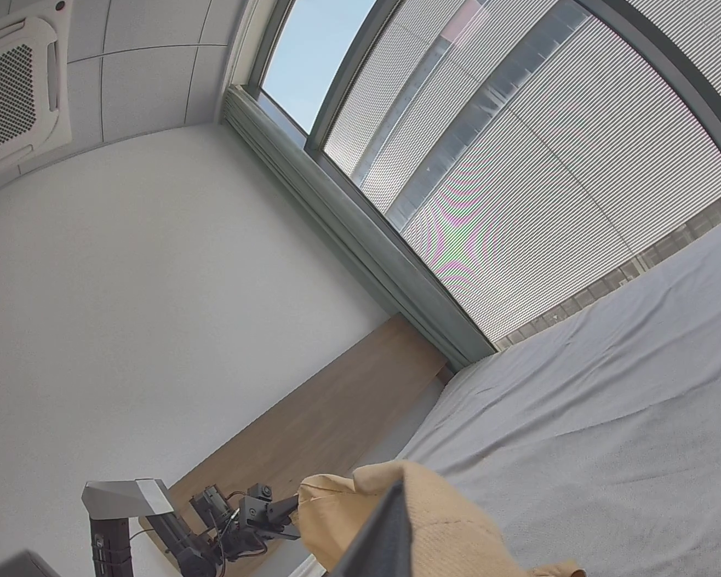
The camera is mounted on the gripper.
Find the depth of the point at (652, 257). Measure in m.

It's 0.74 m away.

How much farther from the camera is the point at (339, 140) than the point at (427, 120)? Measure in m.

About 0.43 m.

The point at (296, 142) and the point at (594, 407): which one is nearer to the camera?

I'd say the point at (594, 407).

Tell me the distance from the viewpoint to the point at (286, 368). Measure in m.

The depth is 1.22 m.

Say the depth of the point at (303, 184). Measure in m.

Estimated at 1.67 m.

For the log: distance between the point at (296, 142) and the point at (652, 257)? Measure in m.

About 2.03 m apart.

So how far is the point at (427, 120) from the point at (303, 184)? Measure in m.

Around 0.79 m.

